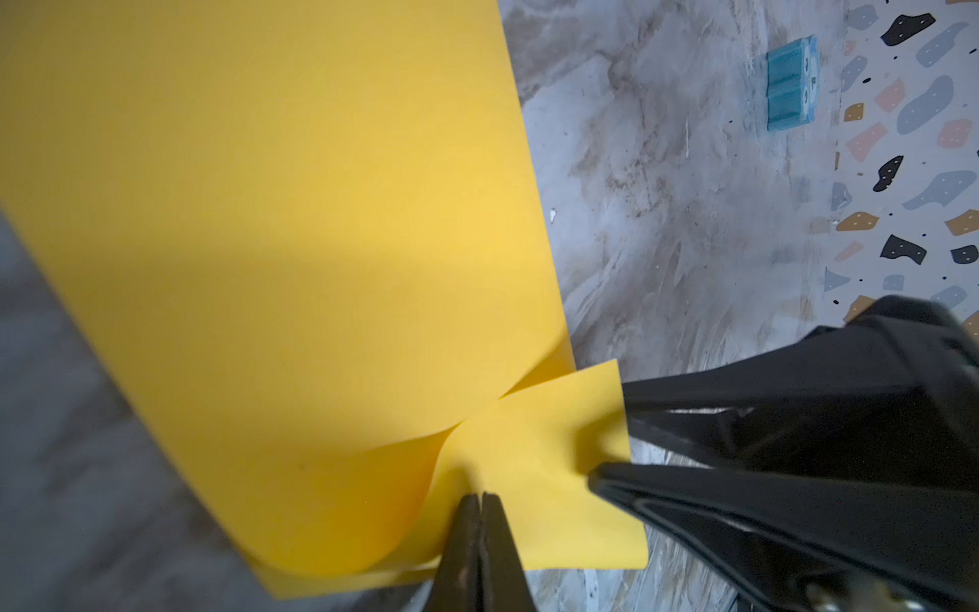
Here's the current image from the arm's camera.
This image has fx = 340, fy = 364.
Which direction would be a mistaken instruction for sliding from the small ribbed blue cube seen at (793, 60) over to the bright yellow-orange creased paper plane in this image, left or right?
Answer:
right
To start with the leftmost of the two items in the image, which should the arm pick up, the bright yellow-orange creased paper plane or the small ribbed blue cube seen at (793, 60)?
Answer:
the bright yellow-orange creased paper plane
